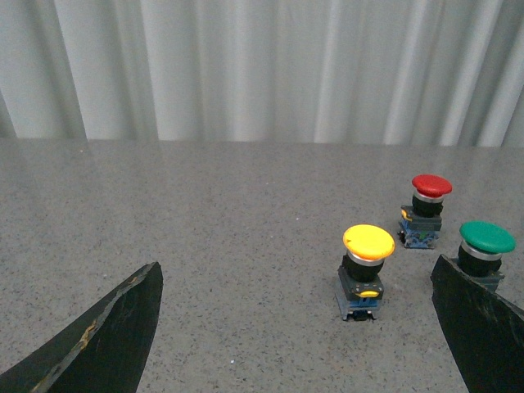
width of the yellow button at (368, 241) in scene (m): 0.04
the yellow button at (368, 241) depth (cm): 25
